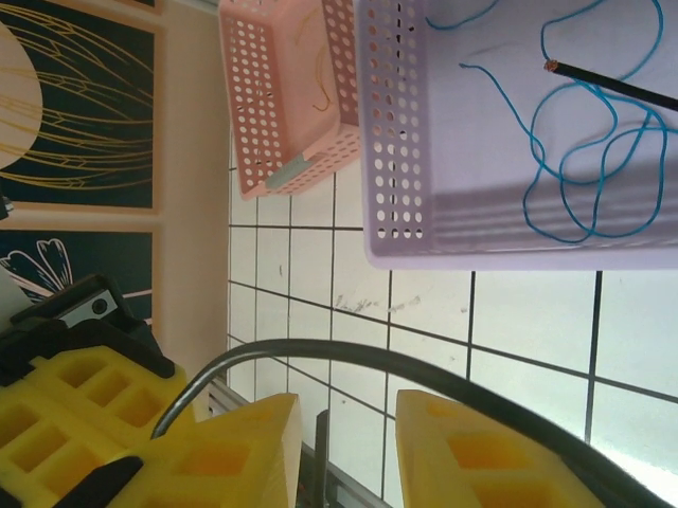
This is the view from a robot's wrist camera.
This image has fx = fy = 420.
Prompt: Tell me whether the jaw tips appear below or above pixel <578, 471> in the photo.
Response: above

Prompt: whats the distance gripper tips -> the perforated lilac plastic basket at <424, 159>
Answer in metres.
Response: 0.330 m

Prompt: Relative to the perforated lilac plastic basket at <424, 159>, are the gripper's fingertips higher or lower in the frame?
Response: lower

